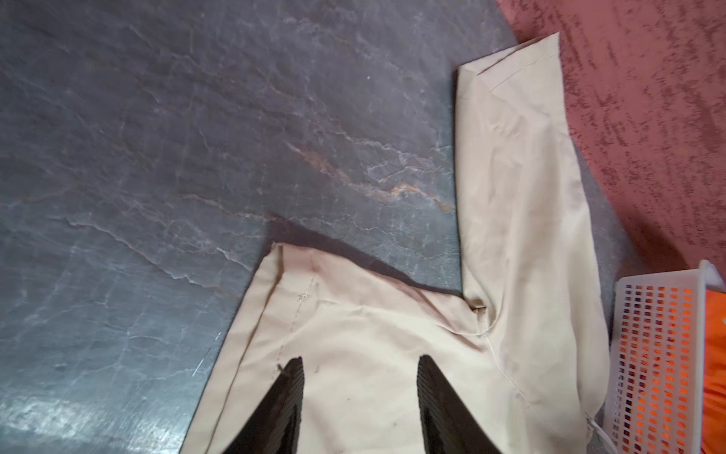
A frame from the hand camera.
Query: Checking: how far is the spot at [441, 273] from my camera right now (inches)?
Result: Along the camera's viewing axis, the spot at [441, 273] is 9.9 in out.
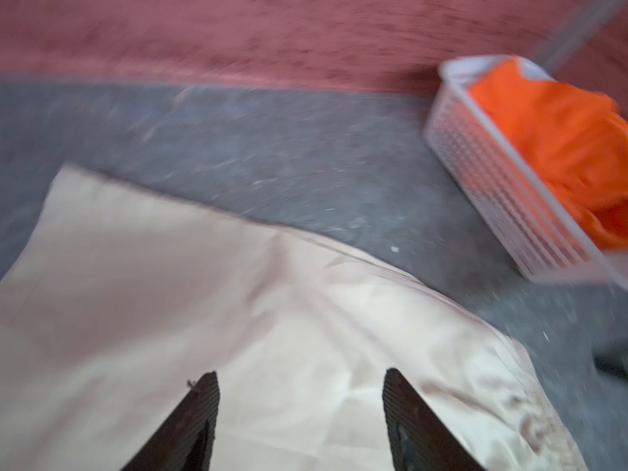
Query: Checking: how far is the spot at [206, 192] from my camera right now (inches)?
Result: Along the camera's viewing axis, the spot at [206, 192] is 11.9 in out.
